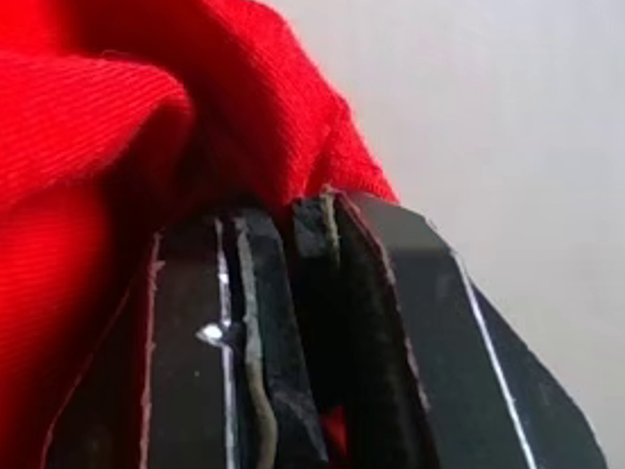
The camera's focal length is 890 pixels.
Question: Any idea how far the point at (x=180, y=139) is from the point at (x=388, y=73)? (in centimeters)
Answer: 7.8 cm.

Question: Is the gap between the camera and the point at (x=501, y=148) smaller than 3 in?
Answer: No.

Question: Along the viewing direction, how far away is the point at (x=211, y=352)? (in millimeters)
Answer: 67 mm.

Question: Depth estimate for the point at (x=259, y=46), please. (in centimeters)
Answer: 9.3 cm.

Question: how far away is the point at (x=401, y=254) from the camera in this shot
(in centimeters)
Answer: 7.7 cm.

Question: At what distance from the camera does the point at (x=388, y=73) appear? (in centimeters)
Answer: 16.2 cm.

